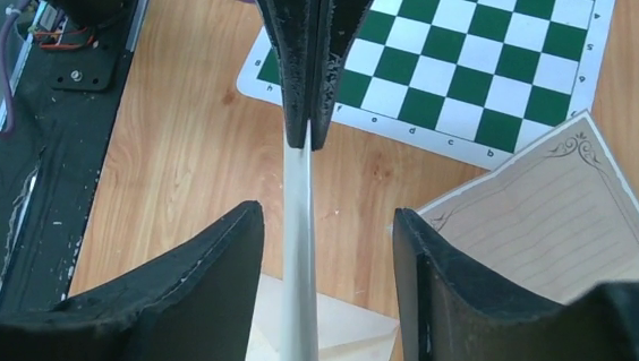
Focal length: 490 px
> farther from camera: point (368, 88) or point (616, 254)?
point (368, 88)
> I want to know how far point (416, 164) is from the camera. In centimeters, please. Just the number.
44.6
> Along the viewing direction, how far away is point (82, 156), in centimeters? Just the number.
49.5
> What depth would a depth sensor at the camera report for point (462, 225), in centimeters? Just the number.
38.3
> Hey, which is nearer the camera, point (92, 199) or point (512, 197)?
point (512, 197)
> Estimate the real-world distance between point (416, 164) and point (616, 254). In centimeters, please. Just the number.
18.1
